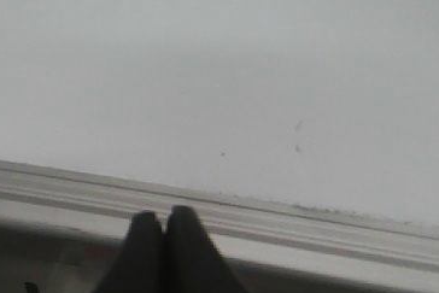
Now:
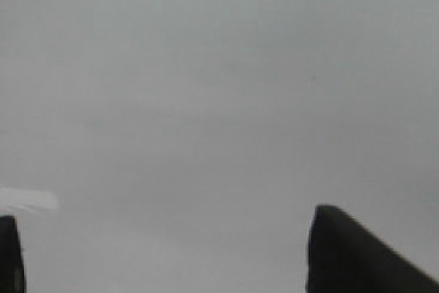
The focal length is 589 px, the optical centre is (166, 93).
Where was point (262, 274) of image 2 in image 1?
[83, 67]
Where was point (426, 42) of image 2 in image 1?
out of view
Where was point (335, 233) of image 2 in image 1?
on the gripper
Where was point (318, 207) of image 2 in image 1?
on the gripper
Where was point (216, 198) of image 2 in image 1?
out of view
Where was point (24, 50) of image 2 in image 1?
out of view
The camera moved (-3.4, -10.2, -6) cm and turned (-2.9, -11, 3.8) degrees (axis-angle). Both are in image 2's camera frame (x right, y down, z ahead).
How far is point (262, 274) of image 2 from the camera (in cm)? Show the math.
Match in image 1: (83, 67)
Lens distortion: small
With the camera's turn undone = (83, 67) rotated by (2.9, 11, -3.8) degrees = (194, 39)
Shift in y = 39 − 274 = -235 px
Pixels from centre = 39 − 93 = -54 px
Depth = (focal length × move down − pixels from centre × move ahead) ÷ shift = (589 × (-10.2) − (-54) × (-6)) ÷ (-235) = (-6007.8 − 324) ÷ (-235) = -6331.8 ÷ (-235) = 26.9 cm
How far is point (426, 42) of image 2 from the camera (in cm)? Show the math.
Match in image 1: out of view, so can't triangulate
Depth by eye ≈ 24.9 cm
